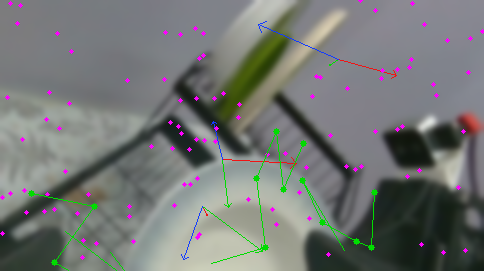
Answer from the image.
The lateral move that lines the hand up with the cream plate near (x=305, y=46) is 123mm to the right.
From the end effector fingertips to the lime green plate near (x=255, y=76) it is 382mm.
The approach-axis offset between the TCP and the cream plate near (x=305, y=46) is 303mm.
